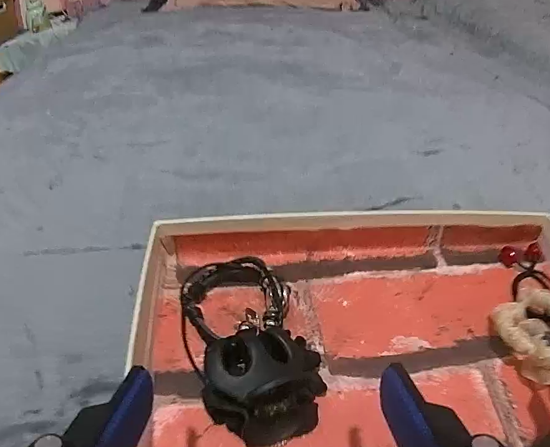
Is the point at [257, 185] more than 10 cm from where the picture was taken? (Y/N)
Y.
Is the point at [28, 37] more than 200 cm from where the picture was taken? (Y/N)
N.
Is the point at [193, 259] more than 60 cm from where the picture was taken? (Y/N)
N.
